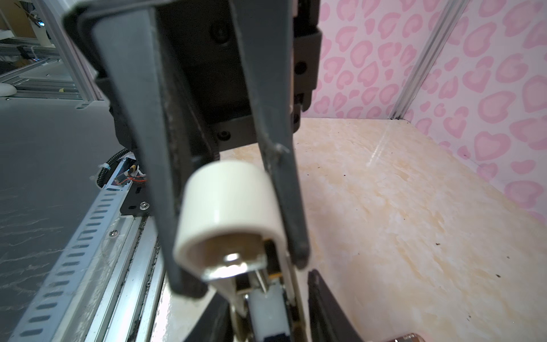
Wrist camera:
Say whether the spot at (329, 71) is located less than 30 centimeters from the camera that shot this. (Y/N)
N.
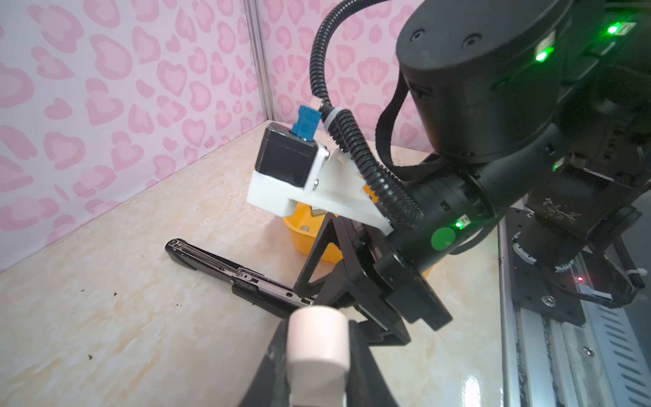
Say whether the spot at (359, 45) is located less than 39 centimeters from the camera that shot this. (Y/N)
N.
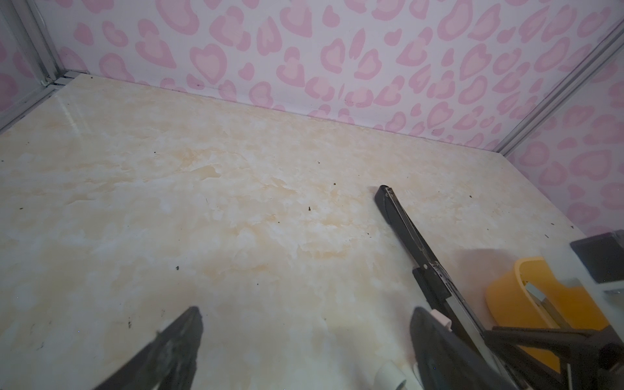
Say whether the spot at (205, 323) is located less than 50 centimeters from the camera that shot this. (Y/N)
Y.
